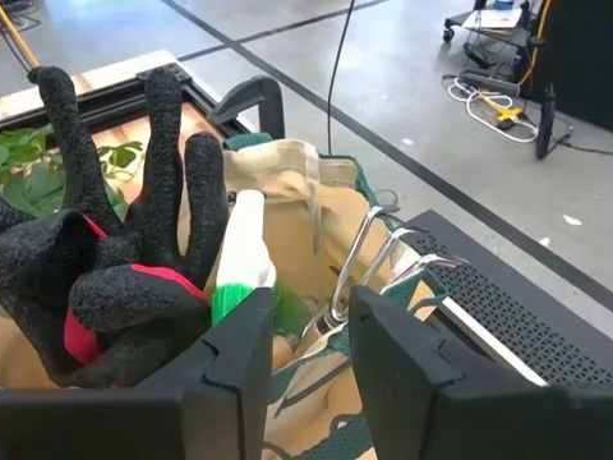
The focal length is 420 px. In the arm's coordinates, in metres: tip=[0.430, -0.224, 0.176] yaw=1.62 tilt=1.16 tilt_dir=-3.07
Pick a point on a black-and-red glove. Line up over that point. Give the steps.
Black-and-red glove: at (84, 256)
Where the gripper would land: (310, 422)
Offset right in the image ≈ -0.072 m
Offset up in the image ≈ 0.026 m
Image right, in the arm's axes = (cos(yaw), sin(yaw)) = (cos(1.62), sin(1.62)) = (-0.049, 0.999)
Image up, in the arm's axes = (-sin(yaw), cos(yaw)) = (-0.999, -0.049)
Move = offset right × image right + offset up × image up = -0.072 × (-0.049, 0.999) + 0.026 × (-0.999, -0.049) = (-0.022, -0.073) m
New position = tip + move = (0.430, -0.224) + (-0.022, -0.073) = (0.408, -0.297) m
Length of the move = √((-0.022)² + (-0.073)²) = 0.076 m
Lined up to begin with (within 0.02 m)? 0.076 ≥ 0.02, so no
